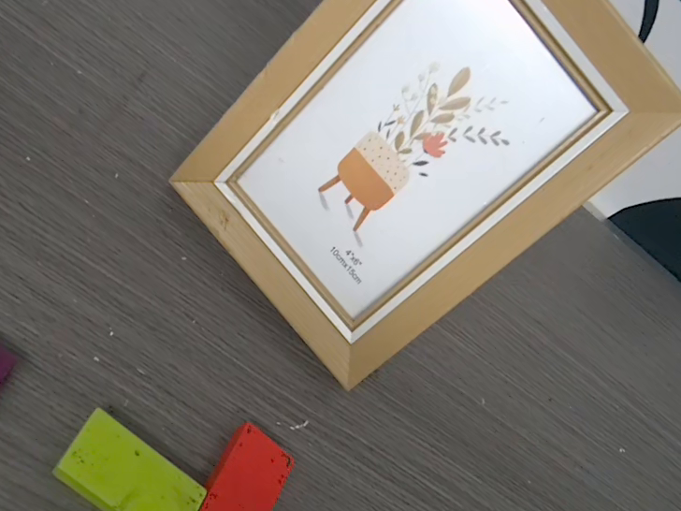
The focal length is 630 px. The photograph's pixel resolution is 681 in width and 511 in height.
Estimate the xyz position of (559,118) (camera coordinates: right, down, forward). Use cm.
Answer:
(9.3, -5.4, 29.9)

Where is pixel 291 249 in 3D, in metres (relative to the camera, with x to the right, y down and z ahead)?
(-0.028, -0.002, 0.329)

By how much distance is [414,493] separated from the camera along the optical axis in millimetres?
342

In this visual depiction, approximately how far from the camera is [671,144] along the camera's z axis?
1.811 feet

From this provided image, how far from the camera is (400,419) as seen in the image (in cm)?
35.9

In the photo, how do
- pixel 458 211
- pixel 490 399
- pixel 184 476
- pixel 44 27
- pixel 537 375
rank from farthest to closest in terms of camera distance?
pixel 537 375 > pixel 490 399 > pixel 44 27 > pixel 458 211 > pixel 184 476

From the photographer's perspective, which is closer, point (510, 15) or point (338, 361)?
point (510, 15)

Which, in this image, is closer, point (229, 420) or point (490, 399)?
point (229, 420)

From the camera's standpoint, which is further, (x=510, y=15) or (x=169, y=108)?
(x=169, y=108)

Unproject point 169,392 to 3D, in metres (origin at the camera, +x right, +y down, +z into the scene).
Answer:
(-0.082, 0.061, 0.286)

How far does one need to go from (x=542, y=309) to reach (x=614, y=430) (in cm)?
9.3

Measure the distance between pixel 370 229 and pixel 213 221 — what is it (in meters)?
0.081

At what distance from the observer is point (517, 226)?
305 millimetres

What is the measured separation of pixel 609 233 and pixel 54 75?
45.5cm

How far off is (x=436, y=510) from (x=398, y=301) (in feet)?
0.377

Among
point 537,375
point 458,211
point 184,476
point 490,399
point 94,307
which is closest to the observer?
point 184,476

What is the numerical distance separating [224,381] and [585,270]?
33.9 centimetres

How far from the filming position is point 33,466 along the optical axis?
0.238 metres

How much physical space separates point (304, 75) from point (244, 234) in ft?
0.257

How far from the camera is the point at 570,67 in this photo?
11.53 inches

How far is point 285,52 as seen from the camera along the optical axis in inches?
11.83

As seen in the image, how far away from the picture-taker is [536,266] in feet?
1.634

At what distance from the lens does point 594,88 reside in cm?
29.2
